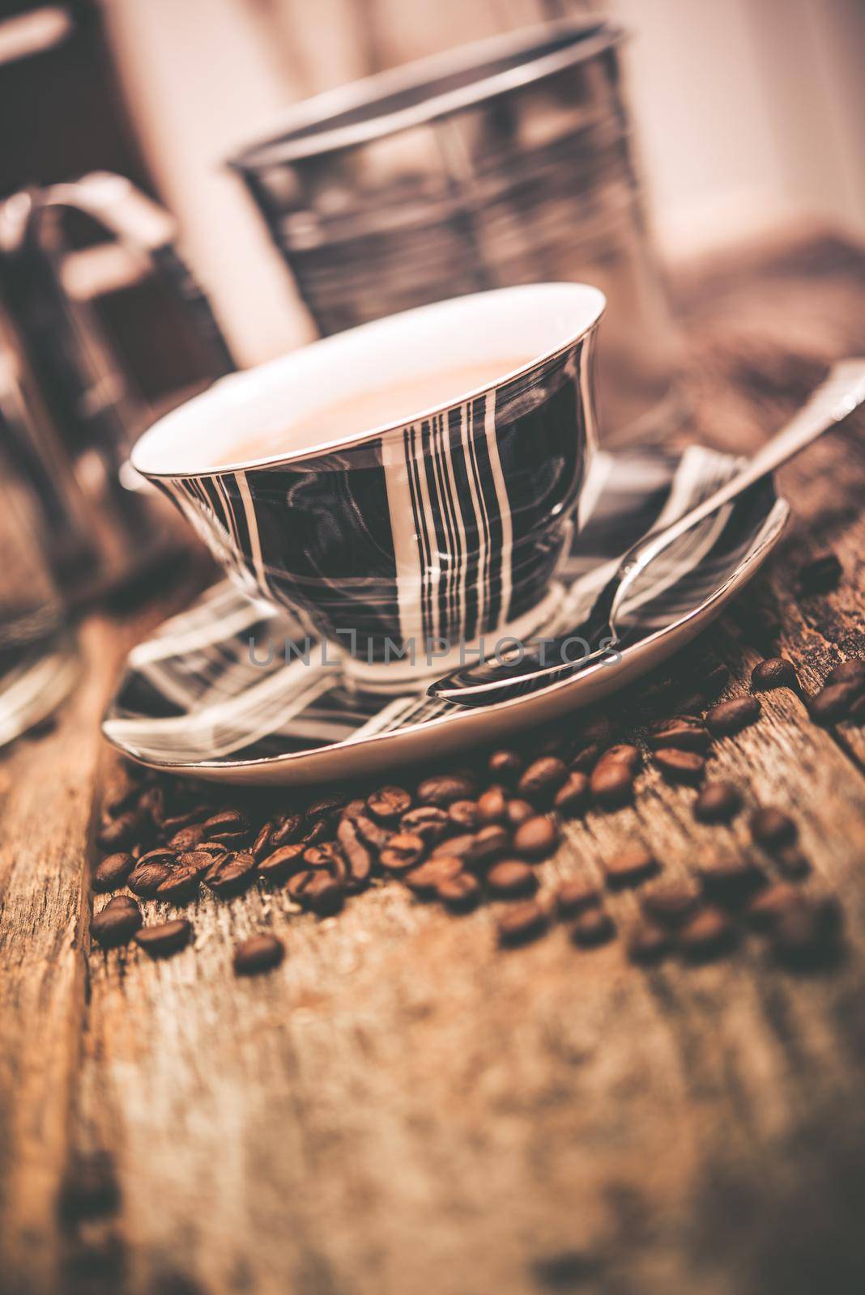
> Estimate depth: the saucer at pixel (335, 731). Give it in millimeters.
266 millimeters
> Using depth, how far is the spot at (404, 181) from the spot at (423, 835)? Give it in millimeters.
169 millimeters
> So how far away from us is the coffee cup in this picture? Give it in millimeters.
246 millimeters
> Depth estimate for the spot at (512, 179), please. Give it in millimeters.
332 millimeters
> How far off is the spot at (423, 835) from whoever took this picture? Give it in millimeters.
241 millimeters
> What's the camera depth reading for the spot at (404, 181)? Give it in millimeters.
328 millimeters
